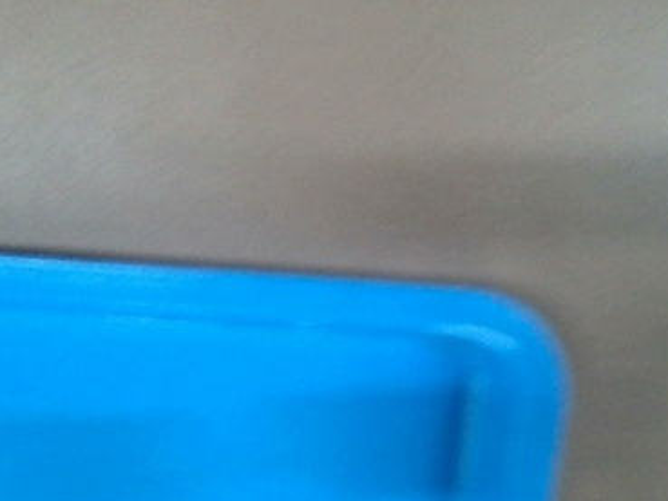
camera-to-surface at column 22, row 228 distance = 0.253 m
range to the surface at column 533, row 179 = 0.254 m
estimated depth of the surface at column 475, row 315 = 0.232 m
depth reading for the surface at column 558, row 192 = 0.255 m
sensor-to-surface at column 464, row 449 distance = 0.258 m
